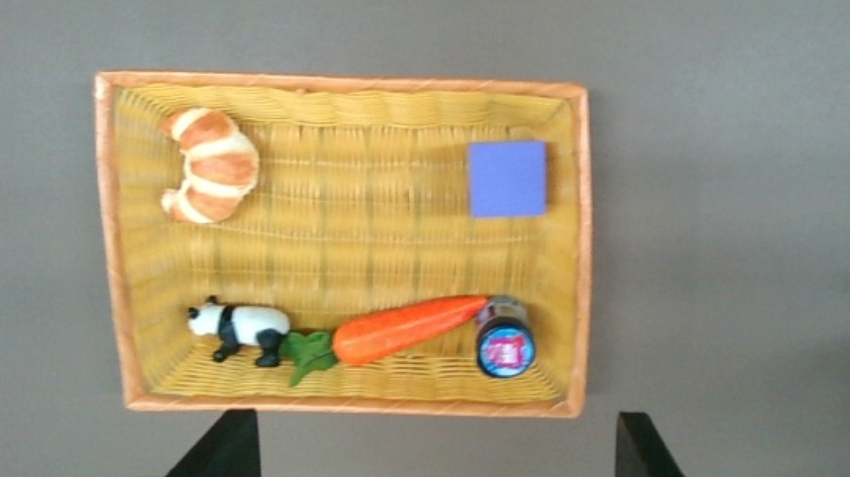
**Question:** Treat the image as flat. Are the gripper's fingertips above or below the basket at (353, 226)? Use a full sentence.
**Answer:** The gripper's fingertips appear below the basket at (353, 226) in the image.

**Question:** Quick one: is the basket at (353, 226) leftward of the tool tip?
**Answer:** yep

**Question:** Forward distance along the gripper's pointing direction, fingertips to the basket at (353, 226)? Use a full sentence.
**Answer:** The axial distance from the jaws to the basket at (353, 226) is 0.397 meters.

